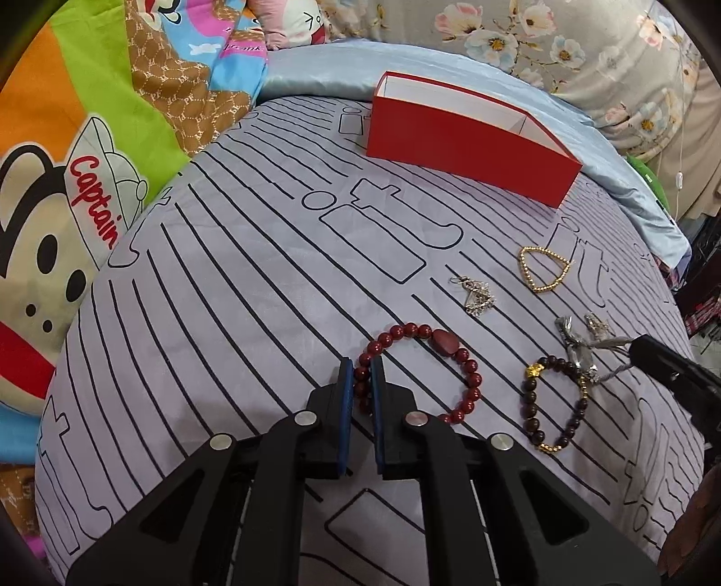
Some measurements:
Operator: Point [241, 313] nearer to the lens than point [177, 151]?
Robot: yes
Operator: From the camera's viewpoint, is point [312, 222] closer in than point [207, 354]?
Robot: no
Operator: By how much does the camera's distance to point [440, 161] exceed its distance to point [288, 336]?
Robot: 0.10 m
Operator: Say whether point [527, 226] is located less than 0.1 m from the camera that shot this.
Robot: no
Operator: Distance from point [207, 354] to point [312, 222]?
Robot: 0.11 m
